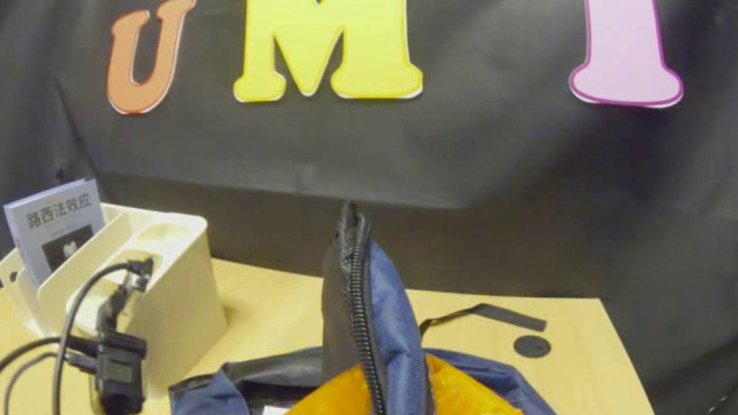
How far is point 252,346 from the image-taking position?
502 millimetres

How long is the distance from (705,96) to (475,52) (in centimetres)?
34.7

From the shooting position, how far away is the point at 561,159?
47.9 centimetres

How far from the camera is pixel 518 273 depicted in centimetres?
57.8

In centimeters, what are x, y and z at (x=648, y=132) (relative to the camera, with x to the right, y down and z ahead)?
(37.6, -12.2, 41.8)

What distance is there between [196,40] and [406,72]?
17.59 inches

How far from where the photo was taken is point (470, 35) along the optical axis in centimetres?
48.4

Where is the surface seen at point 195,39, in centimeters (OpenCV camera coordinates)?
(-35.4, -38.4, 65.5)

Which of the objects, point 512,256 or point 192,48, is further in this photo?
point 192,48

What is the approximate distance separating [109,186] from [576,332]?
107.1 cm

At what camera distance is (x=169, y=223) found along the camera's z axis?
490 mm

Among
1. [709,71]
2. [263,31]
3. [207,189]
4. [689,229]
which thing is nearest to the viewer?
[709,71]

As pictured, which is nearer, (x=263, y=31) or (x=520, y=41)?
(x=520, y=41)

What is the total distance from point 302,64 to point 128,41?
0.539 metres

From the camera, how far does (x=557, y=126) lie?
1.522 ft

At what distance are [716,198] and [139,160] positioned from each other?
3.609ft

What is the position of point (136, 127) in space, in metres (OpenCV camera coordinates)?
(-0.530, -0.209, 0.748)

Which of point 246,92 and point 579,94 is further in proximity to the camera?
point 246,92

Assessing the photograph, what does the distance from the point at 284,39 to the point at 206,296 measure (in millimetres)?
476

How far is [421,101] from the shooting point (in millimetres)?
535

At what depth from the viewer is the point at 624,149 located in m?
0.440

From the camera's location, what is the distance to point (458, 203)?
0.552 metres

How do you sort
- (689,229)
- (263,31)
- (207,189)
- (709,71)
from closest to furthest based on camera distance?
(709,71), (689,229), (263,31), (207,189)
